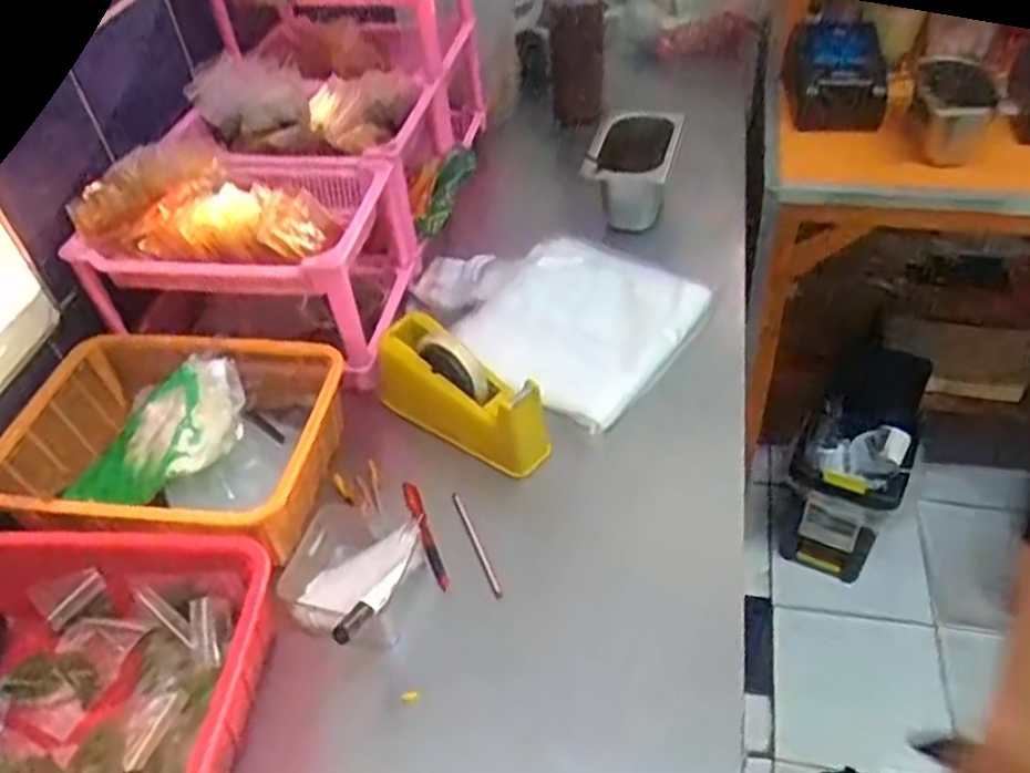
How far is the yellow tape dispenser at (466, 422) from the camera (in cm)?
85.4
